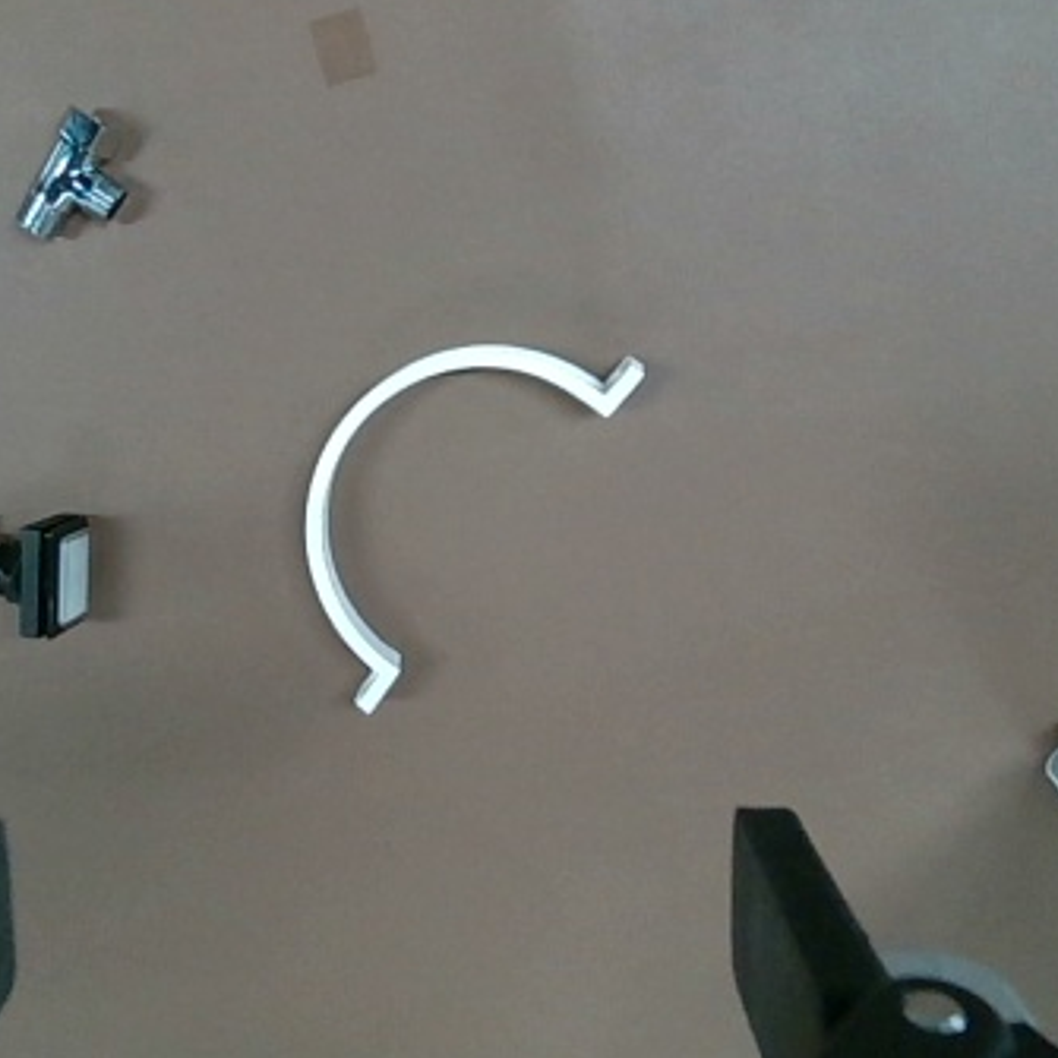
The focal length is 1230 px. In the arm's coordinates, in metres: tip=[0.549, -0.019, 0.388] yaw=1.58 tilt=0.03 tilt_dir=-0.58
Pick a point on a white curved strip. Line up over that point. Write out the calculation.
White curved strip: pixel (604, 396)
Spot straight below the gripper: (448, 416)
Error right in the picture ~ 0.068 m
Error up in the picture ~ 0.010 m
Picture right, in the arm's axes = (cos(yaw), sin(yaw)) = (cos(1.58), sin(1.58)) = (-0.009, 1.000)
Picture up, in the arm's axes = (-sin(yaw), cos(yaw)) = (-1.000, -0.009)
Move = error right * picture right + error up * picture up = 0.068 * (-0.009, 1.000) + 0.010 * (-1.000, -0.009) = (-0.011, 0.068) m
New position = tip + move = (0.549, -0.019) + (-0.011, 0.068) = (0.538, 0.049) m
Length of the move = sqrt((-0.011)**2 + 0.068**2) = 0.069 m
Lined up before the move (within 0.02 m)? 0.069 >= 0.02, so no
